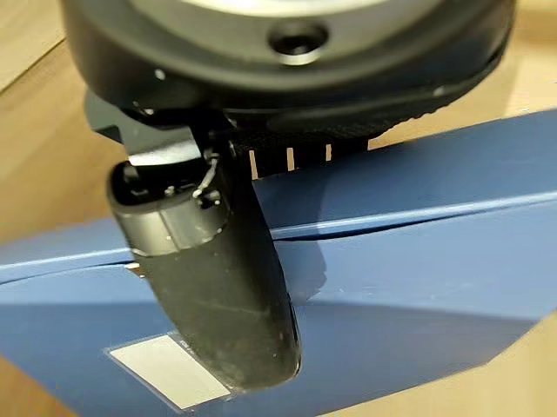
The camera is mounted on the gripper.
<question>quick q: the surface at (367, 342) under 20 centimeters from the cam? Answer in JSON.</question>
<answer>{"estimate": true}</answer>
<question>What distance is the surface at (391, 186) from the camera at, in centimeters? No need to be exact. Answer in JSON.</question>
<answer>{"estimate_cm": 9}</answer>
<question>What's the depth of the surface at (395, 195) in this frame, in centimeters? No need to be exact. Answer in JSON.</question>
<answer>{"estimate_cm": 9}</answer>
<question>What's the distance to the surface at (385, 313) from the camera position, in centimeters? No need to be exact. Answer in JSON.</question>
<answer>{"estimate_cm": 12}</answer>
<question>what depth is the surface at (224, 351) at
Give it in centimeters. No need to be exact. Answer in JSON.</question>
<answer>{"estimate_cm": 7}</answer>
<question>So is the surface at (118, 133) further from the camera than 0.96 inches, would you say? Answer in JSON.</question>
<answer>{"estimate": true}</answer>
